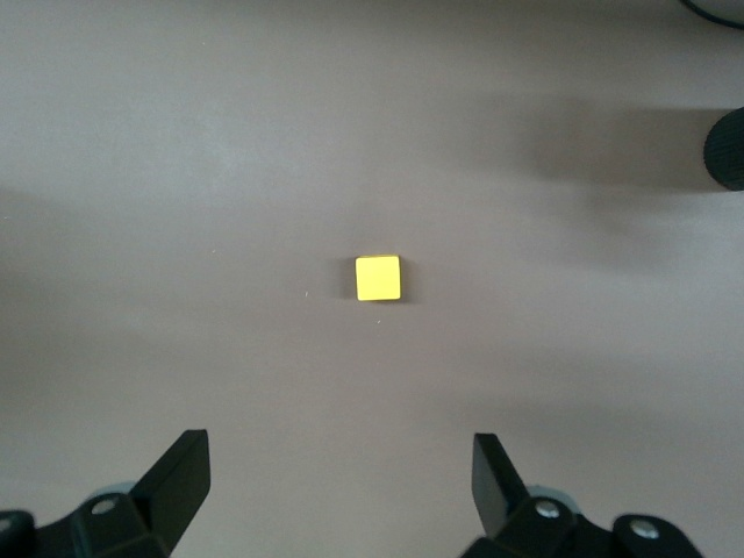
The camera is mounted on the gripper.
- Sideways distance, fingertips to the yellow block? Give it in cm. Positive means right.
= +1.8
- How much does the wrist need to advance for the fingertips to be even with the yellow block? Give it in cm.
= 36.4
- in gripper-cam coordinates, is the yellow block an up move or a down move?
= up
